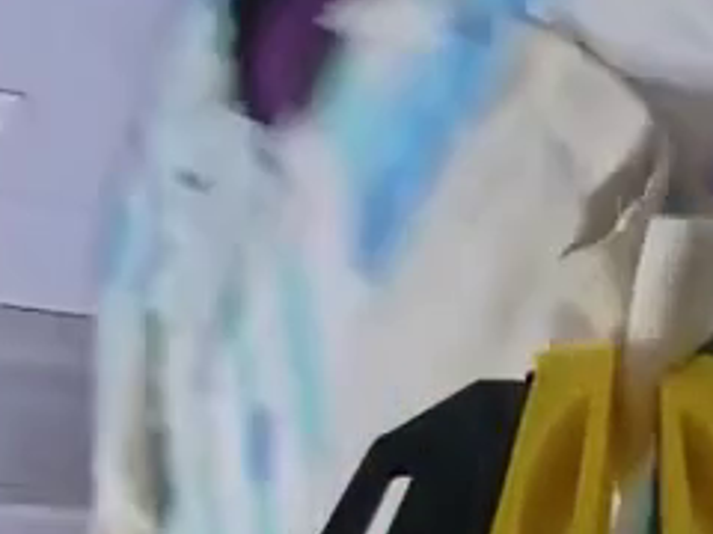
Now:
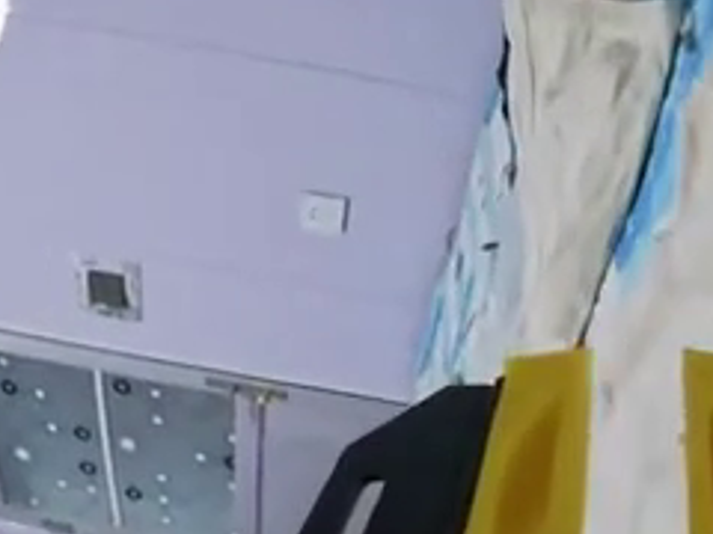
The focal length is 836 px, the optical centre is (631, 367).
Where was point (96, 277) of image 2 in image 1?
out of view
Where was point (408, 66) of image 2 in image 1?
out of view
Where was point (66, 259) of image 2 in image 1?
out of view
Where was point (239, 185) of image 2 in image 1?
out of view
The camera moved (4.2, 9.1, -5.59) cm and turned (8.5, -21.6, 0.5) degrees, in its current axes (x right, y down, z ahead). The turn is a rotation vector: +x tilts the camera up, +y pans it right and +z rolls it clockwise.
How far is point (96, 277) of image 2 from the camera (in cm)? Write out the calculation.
Match in image 1: out of view, so can't triangulate
Depth by eye ≈ 191.5 cm
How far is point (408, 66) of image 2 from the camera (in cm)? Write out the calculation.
Match in image 1: out of view, so can't triangulate
Depth by eye ≈ 169.8 cm
